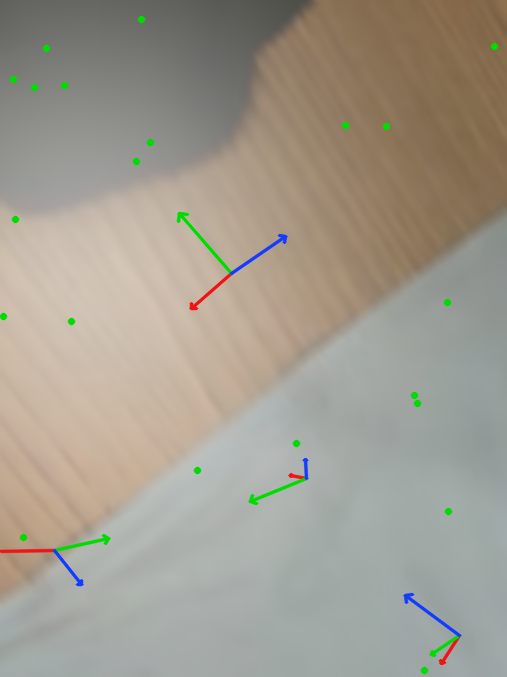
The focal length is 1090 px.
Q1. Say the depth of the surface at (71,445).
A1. 40.8 cm.

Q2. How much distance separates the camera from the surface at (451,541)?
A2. 41.0 cm.

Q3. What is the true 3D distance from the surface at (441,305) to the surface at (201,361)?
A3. 9.1 cm.

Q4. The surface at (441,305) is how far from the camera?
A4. 41.3 cm.

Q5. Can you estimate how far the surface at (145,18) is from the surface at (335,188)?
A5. 9.0 cm.

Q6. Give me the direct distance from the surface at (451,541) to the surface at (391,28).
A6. 18.5 cm.

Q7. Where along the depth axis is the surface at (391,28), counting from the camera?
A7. 41.6 cm.

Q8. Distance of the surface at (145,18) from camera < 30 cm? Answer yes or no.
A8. No.

